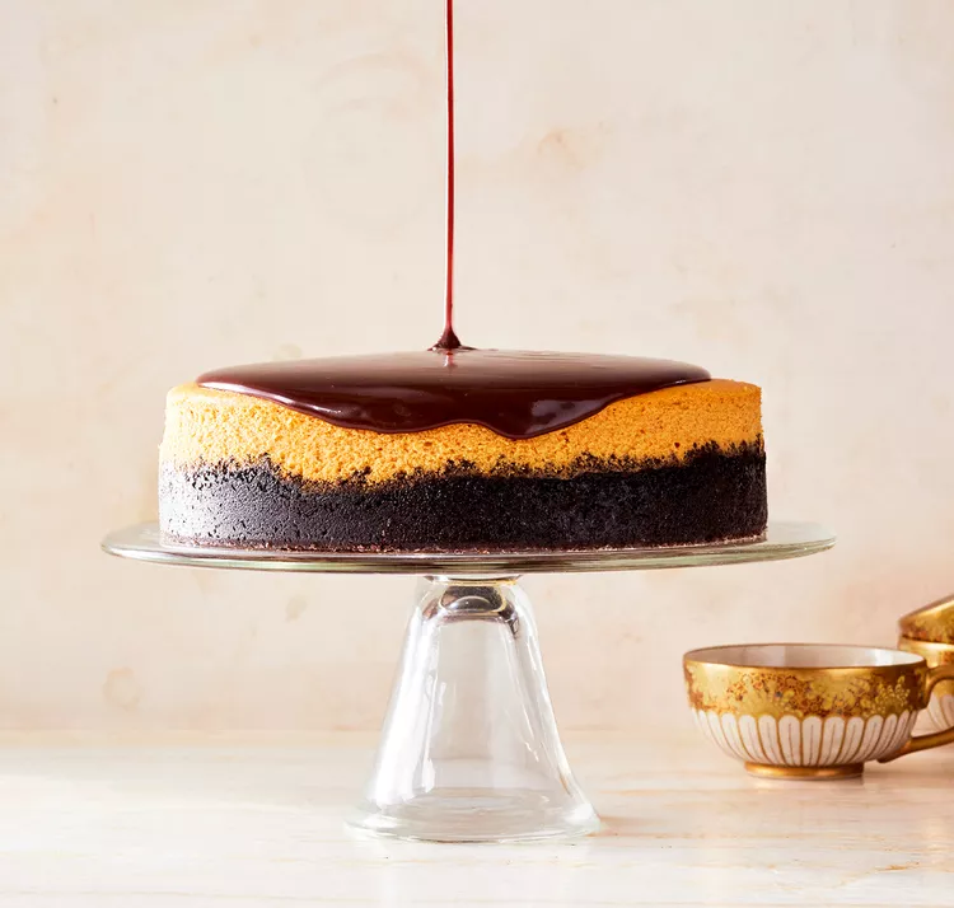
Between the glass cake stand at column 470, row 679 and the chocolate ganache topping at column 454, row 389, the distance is 16.7 cm.
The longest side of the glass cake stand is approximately 30.6 cm.
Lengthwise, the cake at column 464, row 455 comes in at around 22.7 cm.
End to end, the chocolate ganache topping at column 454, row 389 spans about 19.2 cm.
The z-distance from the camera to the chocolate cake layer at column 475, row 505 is 92.2 cm.
